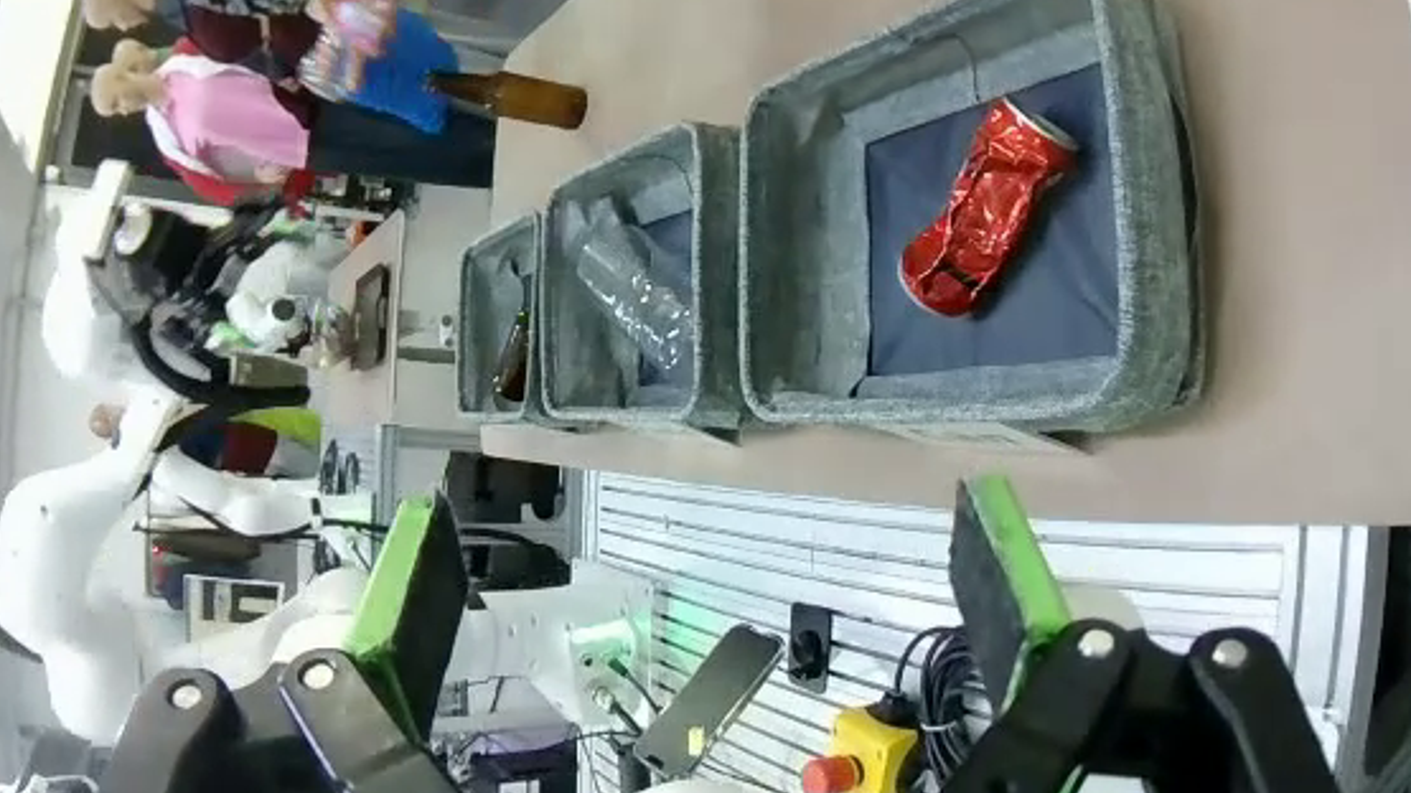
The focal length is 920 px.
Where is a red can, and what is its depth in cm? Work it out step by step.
Position in the image: (1018, 158)
Edge pixels: (950, 193), (1020, 235)
Span in pixels = √((1020 - 950)² + (235 - 193)²) = 82 px
Physical span ≈ 4.5 cm
Distance from the camera = focal length × physical span / span in pixels = 920 × 4.5 / 82 = 50.5 cm
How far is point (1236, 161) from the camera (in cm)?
39.2
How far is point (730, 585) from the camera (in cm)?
95.1
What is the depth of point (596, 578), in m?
1.175
